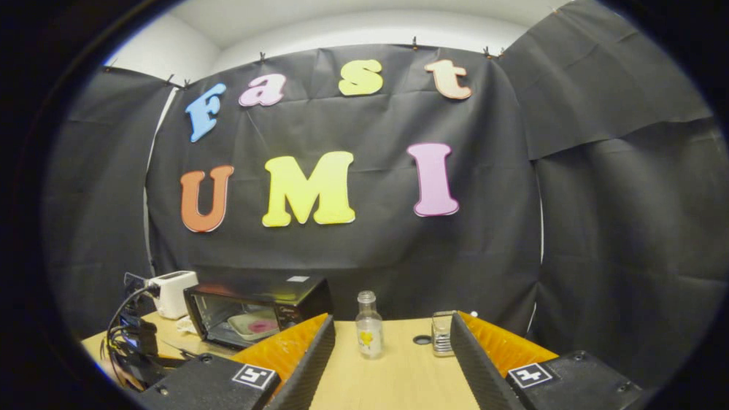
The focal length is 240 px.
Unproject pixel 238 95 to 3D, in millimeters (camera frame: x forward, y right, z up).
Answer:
(939, -660, 653)

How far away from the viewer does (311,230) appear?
835 mm

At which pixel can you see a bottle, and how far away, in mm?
(368, 326), 450 mm

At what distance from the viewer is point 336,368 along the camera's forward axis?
0.405m

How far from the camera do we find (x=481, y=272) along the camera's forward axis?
2.454 ft

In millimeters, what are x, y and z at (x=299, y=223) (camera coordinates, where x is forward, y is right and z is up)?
(842, -241, -74)

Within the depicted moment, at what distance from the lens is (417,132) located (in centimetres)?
86.3

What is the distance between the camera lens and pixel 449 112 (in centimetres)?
86.4

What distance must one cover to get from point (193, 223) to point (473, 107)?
1359 millimetres

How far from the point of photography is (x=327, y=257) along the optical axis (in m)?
0.815

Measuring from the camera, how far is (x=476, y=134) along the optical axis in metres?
0.828

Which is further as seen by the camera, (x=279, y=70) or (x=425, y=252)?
(x=279, y=70)

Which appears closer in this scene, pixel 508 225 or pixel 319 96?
pixel 508 225

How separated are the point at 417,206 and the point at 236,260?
75.1 centimetres

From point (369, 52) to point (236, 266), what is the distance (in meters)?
1.298

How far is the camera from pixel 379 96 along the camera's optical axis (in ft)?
2.975

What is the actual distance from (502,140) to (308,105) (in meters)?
0.838

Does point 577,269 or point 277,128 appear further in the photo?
point 277,128
